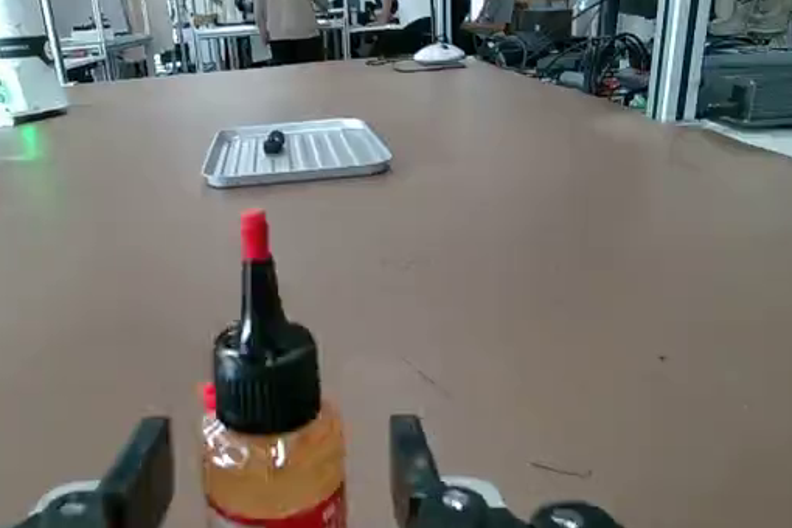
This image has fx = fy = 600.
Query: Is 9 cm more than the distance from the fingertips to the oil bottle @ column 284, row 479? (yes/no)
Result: Yes.
